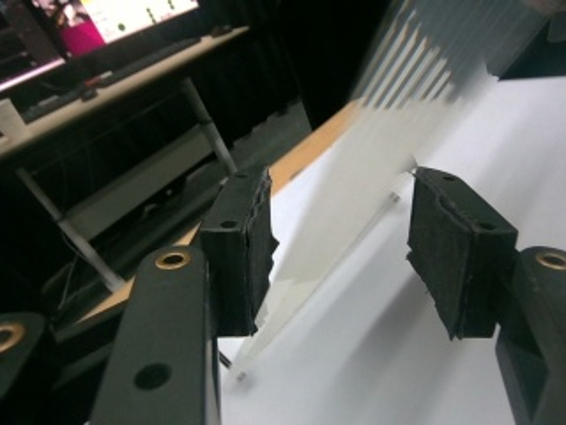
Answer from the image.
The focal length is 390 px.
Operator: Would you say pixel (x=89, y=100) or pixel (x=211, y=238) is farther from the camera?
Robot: pixel (x=89, y=100)
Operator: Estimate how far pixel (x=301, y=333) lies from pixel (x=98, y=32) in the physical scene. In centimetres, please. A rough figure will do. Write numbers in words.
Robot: one hundred sixty-seven centimetres
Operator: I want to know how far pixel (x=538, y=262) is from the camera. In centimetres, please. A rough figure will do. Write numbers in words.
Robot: seven centimetres
